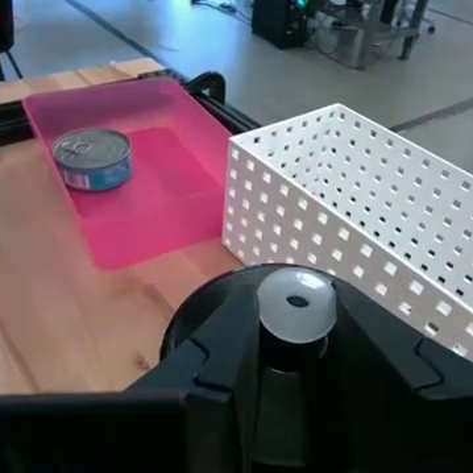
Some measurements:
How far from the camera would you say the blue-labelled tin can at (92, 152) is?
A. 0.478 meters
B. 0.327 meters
A
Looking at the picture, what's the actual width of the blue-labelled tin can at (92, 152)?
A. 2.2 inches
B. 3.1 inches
B
